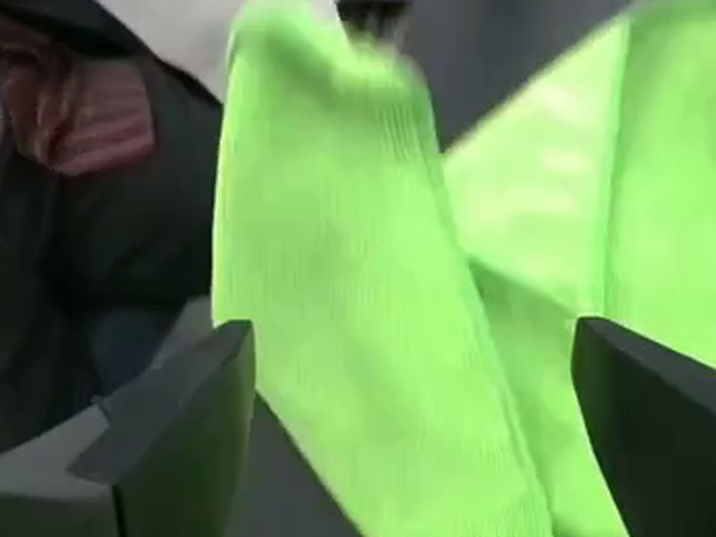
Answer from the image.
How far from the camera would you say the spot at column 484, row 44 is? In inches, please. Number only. 13.4
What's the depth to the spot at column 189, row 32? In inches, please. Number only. 65.5
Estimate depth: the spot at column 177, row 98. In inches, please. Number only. 28.0
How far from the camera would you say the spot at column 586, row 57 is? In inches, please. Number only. 11.7
